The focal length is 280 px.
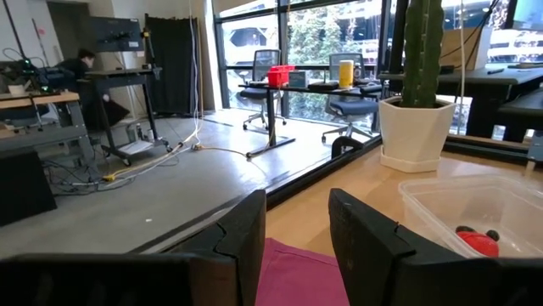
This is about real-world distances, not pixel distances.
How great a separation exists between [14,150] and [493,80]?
270.1 cm

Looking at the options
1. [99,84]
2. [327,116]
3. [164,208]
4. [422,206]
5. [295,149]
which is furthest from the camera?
[327,116]

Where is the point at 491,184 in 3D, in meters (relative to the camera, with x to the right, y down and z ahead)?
(0.301, 0.039, 0.376)

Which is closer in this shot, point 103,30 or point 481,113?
point 481,113

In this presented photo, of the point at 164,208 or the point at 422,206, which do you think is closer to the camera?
the point at 422,206

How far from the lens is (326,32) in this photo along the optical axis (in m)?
3.434

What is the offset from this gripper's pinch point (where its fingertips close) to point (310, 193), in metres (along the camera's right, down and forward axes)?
(0.053, 0.045, 0.363)

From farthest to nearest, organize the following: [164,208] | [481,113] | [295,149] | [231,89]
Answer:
1. [231,89]
2. [295,149]
3. [164,208]
4. [481,113]

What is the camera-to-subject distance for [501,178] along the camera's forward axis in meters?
0.373

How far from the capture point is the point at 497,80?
2.630 feet

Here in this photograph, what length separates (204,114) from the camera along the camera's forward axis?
4477mm

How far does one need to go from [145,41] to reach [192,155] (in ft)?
4.258

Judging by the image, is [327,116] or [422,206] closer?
[422,206]

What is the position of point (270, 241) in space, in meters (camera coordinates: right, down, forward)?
(-0.004, 0.100, 0.321)

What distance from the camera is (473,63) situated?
3.391 feet

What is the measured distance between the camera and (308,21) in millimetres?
3505

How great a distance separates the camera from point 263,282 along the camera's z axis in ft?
0.878

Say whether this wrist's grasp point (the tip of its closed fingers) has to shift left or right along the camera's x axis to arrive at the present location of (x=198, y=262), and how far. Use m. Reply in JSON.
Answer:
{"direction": "left", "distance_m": 0.021}

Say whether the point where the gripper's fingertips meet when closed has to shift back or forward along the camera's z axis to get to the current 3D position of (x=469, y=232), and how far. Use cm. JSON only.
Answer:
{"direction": "forward", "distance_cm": 19.6}

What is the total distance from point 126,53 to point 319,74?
224.1cm

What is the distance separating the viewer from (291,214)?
409 millimetres

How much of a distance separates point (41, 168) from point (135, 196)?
25.27 inches

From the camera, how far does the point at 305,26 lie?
11.621ft

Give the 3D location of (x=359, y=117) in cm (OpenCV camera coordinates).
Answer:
(92.3, -41.1, 296.9)

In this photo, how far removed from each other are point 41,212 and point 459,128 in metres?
2.556

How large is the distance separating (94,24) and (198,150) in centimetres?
146.2

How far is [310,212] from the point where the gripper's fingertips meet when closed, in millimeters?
315
